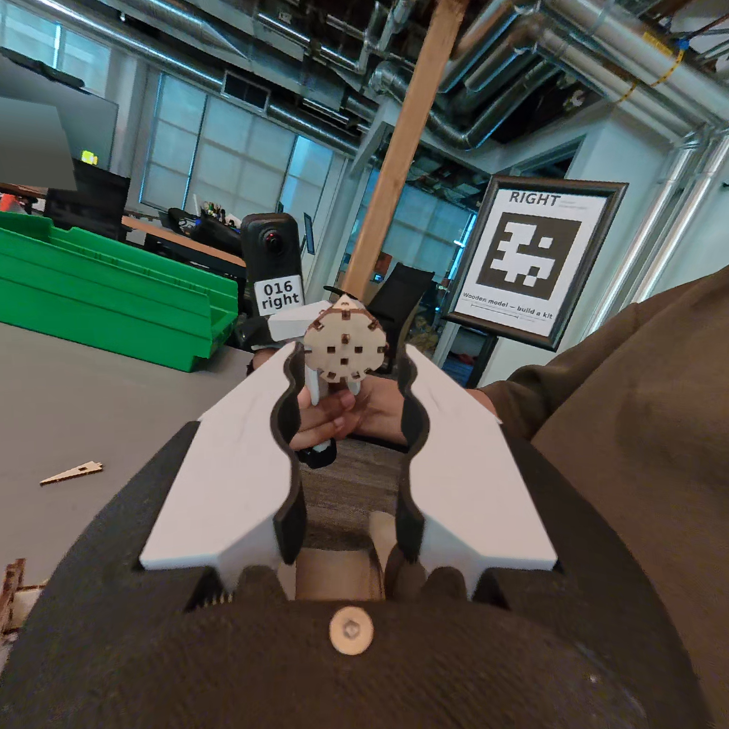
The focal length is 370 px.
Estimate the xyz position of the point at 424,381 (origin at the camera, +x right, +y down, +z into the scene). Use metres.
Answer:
(0.018, 0.006, 0.109)

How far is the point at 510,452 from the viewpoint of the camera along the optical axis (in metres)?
0.084

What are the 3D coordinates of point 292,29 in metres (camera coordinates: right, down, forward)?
(-0.698, -3.224, 3.690)

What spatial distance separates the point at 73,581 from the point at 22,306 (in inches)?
18.84

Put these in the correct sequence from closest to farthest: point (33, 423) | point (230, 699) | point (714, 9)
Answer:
point (230, 699)
point (33, 423)
point (714, 9)

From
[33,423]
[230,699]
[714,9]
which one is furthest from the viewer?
[714,9]

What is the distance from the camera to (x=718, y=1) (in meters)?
2.486

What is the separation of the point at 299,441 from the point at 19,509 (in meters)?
0.161

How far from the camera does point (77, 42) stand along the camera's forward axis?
201.04 inches

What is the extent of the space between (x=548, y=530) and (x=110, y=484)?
0.267 m

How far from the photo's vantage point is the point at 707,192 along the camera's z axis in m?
2.340

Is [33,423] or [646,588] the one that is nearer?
[646,588]

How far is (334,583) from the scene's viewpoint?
0.775ft

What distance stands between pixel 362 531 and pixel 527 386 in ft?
3.803

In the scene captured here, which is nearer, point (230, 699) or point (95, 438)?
point (230, 699)

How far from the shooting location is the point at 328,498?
1569 mm

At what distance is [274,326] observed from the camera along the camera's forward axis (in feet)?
0.693

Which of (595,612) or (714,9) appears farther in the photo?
(714,9)

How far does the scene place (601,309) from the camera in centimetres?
266.6

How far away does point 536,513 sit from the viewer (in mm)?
70

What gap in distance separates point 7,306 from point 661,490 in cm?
60.3

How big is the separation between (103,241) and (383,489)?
157.6 centimetres

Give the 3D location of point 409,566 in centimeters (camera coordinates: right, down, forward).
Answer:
(3.3, 14.5, 25.5)
